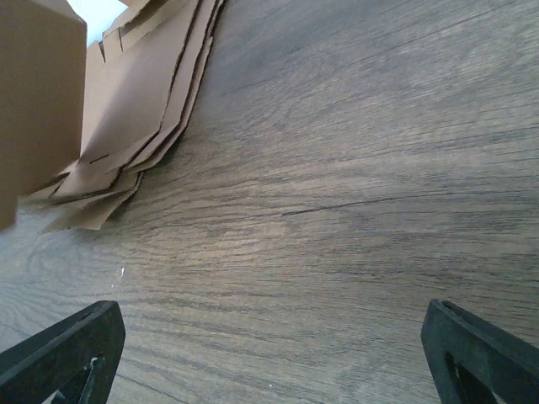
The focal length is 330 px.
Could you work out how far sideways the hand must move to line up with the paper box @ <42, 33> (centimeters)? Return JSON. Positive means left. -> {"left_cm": 22.0}
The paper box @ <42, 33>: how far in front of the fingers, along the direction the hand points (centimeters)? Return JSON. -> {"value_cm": 27.4}
